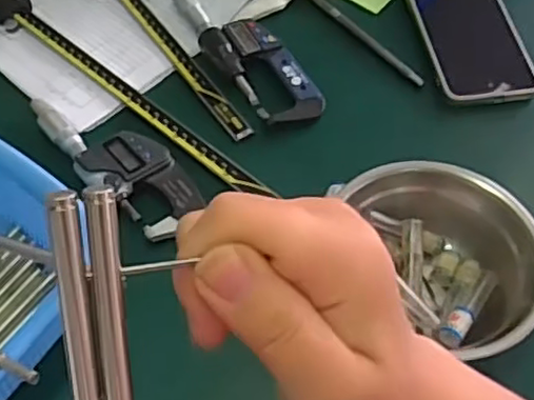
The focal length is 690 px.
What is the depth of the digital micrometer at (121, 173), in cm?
49.8
